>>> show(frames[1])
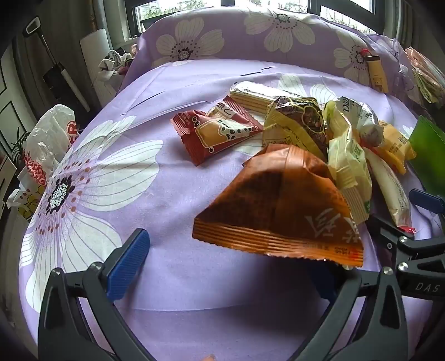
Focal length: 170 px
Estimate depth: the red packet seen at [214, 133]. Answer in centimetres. 14.6 cm
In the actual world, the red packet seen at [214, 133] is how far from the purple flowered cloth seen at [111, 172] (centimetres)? 10.5 cm
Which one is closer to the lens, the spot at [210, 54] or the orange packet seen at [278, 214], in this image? the orange packet seen at [278, 214]
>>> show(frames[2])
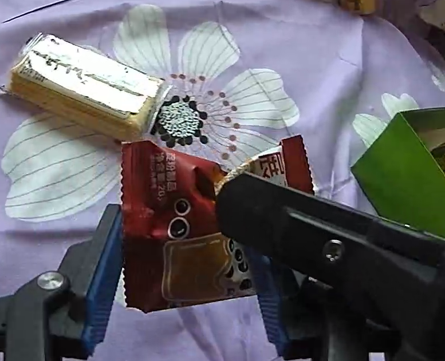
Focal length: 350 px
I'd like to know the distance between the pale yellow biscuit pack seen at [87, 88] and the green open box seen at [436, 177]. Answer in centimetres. 25.1 cm
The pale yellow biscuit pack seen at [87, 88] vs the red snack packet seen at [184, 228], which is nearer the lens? the red snack packet
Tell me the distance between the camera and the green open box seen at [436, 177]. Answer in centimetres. 22.0 cm
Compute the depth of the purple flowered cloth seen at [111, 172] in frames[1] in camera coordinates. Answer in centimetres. 13.8 cm
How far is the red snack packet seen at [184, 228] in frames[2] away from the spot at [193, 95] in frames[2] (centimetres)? 18.0 cm
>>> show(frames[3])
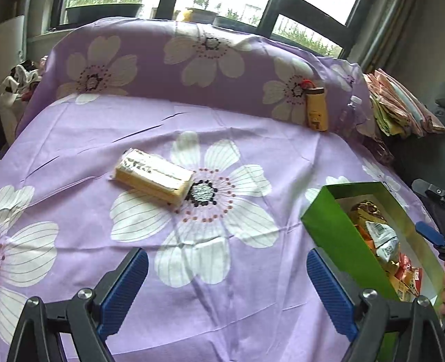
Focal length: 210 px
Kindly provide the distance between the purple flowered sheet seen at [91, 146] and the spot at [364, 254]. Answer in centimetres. 40.6 cm
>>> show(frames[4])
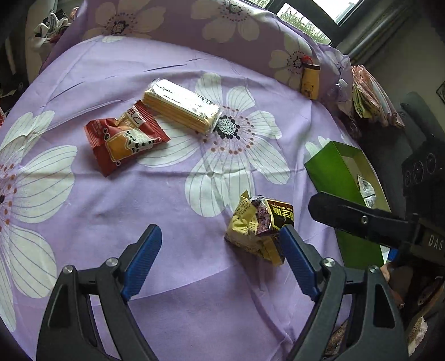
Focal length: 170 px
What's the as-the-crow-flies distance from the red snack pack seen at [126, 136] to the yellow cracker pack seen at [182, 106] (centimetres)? 8.6 cm
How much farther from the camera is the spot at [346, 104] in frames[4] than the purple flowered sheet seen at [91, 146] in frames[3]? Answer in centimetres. 31.3 cm
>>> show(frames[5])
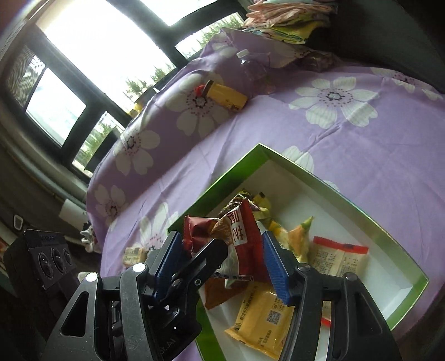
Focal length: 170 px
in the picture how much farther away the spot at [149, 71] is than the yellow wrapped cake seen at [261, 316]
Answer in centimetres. 81.6 cm
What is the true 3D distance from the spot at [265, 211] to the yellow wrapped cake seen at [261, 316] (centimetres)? 12.2 cm
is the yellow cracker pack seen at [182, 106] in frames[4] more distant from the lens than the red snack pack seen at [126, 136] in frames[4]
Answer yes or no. yes
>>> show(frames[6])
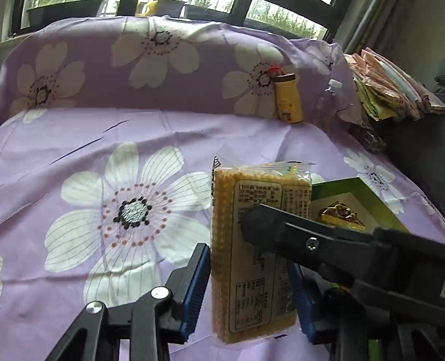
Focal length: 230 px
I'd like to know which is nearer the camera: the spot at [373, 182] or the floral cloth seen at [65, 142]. the floral cloth seen at [65, 142]
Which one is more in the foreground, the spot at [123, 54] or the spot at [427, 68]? the spot at [123, 54]
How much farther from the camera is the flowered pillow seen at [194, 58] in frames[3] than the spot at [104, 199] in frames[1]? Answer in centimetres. 35.9 cm
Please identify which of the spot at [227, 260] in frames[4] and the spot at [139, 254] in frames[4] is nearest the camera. the spot at [139, 254] in frames[4]
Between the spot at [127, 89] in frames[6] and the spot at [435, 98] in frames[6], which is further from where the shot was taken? the spot at [435, 98] in frames[6]
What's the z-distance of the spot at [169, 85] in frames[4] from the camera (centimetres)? 21.2 cm
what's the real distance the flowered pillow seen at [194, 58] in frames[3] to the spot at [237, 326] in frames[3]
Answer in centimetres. 55.8 cm
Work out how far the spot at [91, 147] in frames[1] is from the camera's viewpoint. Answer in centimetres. 16.0 cm
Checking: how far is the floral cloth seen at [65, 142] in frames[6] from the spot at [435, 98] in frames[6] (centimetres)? 123.8 cm
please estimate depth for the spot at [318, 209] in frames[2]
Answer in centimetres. 7.9 cm
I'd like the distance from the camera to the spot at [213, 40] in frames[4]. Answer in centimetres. 37.5 cm
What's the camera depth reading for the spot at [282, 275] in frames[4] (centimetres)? 16.2 cm
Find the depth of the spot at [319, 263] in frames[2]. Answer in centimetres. 7.4 cm
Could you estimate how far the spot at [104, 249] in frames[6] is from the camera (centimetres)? 22.5 cm
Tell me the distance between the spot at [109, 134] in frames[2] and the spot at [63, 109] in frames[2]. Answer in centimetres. 3.6 cm
